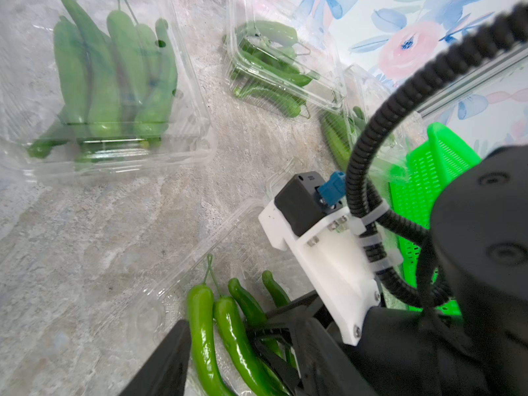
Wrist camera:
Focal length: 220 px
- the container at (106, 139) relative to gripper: 10.3 centimeters left, 5.3 centimeters up, 10.1 centimeters forward
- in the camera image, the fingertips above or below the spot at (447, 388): Above
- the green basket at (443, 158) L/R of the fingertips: Right
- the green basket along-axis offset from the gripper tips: 25.3 centimeters
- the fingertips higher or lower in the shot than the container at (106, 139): Lower
